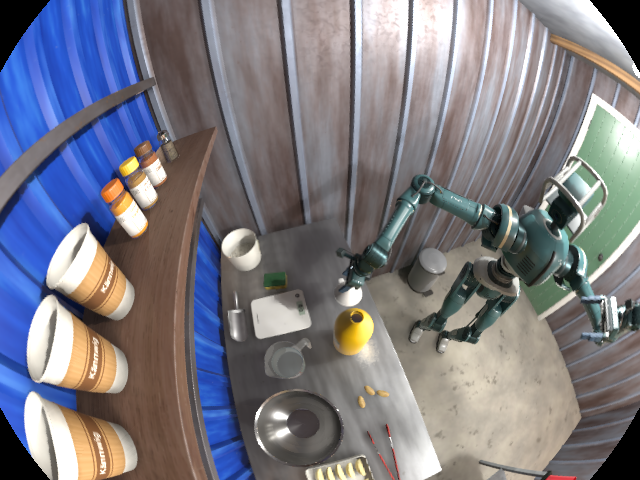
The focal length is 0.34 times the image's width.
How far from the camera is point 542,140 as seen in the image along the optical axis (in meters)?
1.106

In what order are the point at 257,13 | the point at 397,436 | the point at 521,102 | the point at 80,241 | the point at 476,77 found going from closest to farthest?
the point at 80,241 < the point at 257,13 < the point at 397,436 < the point at 476,77 < the point at 521,102

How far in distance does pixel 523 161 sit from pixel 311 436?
96.48 inches

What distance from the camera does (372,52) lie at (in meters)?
0.569

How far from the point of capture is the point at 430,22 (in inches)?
18.38

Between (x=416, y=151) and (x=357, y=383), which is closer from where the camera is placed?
(x=357, y=383)

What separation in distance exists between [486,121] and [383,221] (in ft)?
3.095

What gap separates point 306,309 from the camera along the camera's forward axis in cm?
81.0

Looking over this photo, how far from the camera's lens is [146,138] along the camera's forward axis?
1.608 feet

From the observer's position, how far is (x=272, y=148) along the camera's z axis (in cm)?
78.7

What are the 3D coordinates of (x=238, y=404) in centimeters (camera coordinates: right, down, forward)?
(-29.1, 58.8, 58.4)

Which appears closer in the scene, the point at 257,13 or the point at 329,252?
the point at 257,13

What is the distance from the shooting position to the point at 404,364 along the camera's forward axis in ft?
4.577

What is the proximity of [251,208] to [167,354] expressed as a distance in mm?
852

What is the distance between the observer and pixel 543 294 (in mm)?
1335

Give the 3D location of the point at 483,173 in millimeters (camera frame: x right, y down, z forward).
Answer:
(1218, -496, 1249)

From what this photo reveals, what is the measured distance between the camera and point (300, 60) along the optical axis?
553 millimetres

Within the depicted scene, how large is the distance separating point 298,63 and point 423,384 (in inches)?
79.73

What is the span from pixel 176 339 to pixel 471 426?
205.4 centimetres

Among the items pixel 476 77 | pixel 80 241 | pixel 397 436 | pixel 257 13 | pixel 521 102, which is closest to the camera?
pixel 80 241

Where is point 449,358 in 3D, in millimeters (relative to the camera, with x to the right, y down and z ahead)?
(1052, 963, 1367)

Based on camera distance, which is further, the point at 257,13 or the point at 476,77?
the point at 476,77

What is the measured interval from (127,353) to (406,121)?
111.5cm
